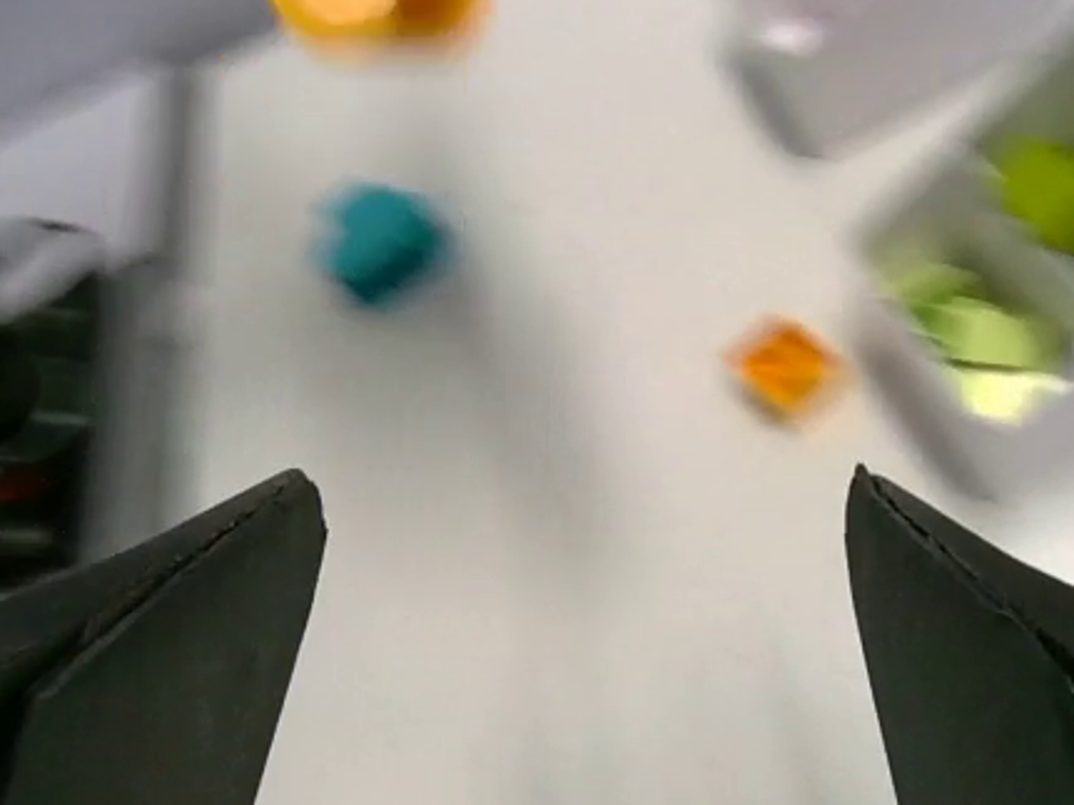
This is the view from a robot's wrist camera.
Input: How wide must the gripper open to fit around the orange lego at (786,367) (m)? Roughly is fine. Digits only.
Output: 0.04
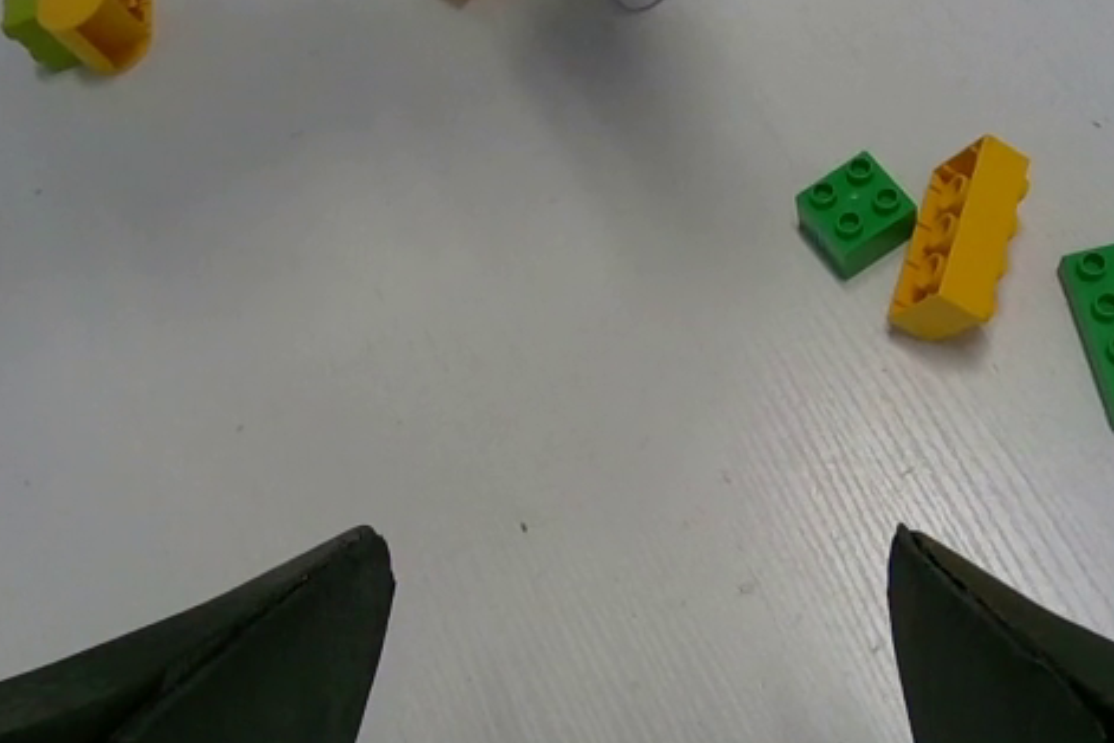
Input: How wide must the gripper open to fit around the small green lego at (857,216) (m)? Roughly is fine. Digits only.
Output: 0.03
